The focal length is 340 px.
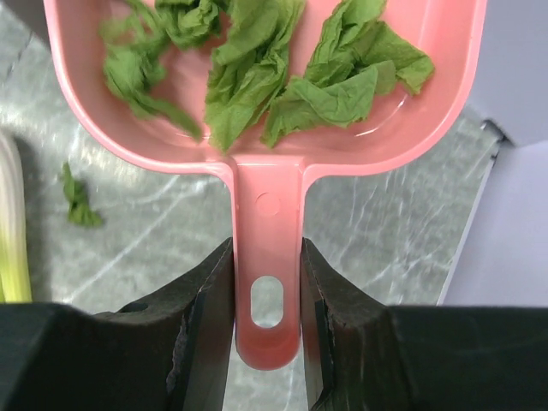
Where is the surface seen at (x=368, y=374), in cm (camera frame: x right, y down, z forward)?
(1.0, 1.9, 3.7)

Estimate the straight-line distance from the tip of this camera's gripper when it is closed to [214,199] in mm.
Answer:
267

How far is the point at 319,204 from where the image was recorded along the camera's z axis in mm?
438

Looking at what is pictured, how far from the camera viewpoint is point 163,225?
0.388 meters

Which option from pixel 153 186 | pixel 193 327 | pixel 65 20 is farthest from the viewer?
pixel 153 186

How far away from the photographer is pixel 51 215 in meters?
0.360

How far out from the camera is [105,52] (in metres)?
0.126

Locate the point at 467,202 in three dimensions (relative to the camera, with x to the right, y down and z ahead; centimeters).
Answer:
(27.9, -0.2, 49.8)

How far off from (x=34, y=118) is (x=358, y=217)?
1.301 ft

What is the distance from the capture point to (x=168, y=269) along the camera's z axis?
38.7 cm

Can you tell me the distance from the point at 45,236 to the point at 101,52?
31.2 centimetres

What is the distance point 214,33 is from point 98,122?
54mm

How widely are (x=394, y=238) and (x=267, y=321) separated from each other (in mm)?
204

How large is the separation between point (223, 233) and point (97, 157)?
0.540ft

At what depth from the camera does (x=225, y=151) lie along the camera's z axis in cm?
12.9

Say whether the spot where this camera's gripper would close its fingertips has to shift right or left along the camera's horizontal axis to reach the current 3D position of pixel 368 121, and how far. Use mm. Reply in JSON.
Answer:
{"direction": "right", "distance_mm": 42}

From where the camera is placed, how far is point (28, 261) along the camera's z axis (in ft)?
1.156

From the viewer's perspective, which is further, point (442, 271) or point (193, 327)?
point (442, 271)

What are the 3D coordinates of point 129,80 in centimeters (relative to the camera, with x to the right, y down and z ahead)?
(-5.6, -4.6, 12.5)

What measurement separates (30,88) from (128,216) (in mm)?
171

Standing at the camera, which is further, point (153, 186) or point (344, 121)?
point (153, 186)

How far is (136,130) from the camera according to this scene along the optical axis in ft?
0.424

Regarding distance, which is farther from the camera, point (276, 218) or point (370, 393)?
point (276, 218)

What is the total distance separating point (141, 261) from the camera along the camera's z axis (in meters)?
0.380

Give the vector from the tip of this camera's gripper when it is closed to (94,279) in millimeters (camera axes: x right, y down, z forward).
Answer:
(-199, 65, 218)

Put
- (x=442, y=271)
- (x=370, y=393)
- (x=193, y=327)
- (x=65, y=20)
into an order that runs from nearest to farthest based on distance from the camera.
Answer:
(x=370, y=393) → (x=193, y=327) → (x=65, y=20) → (x=442, y=271)

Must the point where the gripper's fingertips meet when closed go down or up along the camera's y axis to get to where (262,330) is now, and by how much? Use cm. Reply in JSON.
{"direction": "down", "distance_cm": 3.3}
